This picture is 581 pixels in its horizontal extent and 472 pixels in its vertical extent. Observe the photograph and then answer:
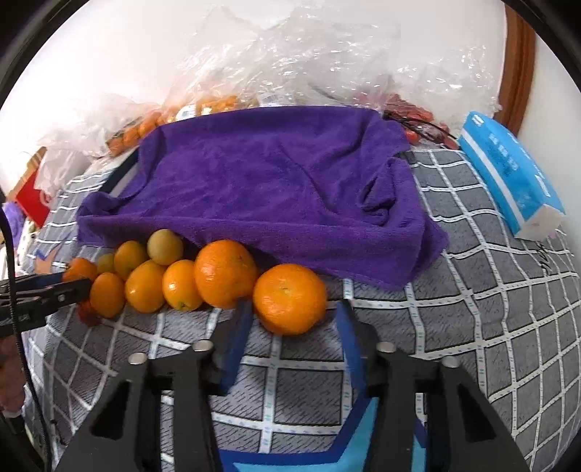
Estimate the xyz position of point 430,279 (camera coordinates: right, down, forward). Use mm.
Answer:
(92, 22, 131)

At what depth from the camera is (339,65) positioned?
0.670 feet

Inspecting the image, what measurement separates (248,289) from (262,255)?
27mm

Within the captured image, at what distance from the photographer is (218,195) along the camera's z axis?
19.4 cm

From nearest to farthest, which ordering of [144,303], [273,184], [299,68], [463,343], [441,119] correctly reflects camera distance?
[463,343] < [144,303] < [273,184] < [299,68] < [441,119]

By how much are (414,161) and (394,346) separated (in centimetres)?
21.6

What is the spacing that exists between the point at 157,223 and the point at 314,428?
0.539 ft

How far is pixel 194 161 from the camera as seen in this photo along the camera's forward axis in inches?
9.30

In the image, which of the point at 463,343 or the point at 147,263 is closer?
the point at 463,343

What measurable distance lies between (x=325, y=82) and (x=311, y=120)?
65 millimetres

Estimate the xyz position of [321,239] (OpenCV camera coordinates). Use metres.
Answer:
(0.015, -0.004, 0.123)

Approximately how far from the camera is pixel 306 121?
0.243m

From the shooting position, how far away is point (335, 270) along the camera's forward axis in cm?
13.4

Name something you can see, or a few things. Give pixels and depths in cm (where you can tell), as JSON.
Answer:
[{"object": "orange", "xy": [291, 298], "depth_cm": 10.5}, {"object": "blue tissue pack", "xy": [508, 174]}, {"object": "small red fruit", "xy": [89, 314]}, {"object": "purple towel", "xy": [276, 189], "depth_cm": 19.1}]

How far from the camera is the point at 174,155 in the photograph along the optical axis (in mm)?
259

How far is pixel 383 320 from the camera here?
118 mm

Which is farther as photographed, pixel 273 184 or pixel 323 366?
pixel 273 184

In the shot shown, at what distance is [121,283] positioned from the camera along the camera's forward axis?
0.134m
